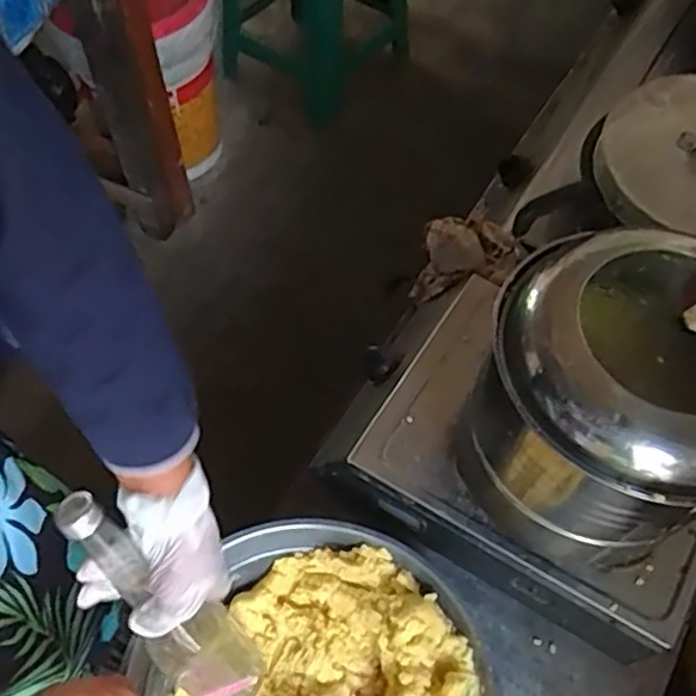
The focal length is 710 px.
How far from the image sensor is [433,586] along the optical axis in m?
0.627

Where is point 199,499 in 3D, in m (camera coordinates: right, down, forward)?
(-0.095, 0.098, 0.447)

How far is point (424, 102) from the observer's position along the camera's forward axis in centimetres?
183.1

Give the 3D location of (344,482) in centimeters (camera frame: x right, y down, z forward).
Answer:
(-0.4, 13.9, 71.7)

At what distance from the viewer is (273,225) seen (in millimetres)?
1746

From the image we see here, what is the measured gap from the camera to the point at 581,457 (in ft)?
1.569

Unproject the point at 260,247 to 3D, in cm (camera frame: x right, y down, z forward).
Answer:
(-21.0, -23.4, 174.5)

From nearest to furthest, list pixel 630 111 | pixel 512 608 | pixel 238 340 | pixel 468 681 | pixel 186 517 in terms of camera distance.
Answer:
pixel 186 517 < pixel 468 681 < pixel 512 608 < pixel 630 111 < pixel 238 340

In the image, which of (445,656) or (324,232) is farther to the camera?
(324,232)

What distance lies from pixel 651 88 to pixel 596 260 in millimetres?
395

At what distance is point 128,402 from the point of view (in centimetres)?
40.0

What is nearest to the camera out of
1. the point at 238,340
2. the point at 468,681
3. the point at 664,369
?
the point at 664,369

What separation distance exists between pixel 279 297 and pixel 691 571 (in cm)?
123.5

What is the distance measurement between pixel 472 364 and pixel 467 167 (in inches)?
46.99

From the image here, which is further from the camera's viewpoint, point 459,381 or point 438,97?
point 438,97

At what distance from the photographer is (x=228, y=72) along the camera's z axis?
1.760m

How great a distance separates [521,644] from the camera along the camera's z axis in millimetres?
696

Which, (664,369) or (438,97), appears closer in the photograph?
(664,369)

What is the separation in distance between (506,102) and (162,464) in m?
1.502

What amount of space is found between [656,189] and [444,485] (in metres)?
0.381

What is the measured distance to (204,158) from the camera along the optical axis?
158.4 centimetres

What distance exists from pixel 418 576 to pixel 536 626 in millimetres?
157

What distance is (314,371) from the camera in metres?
1.715
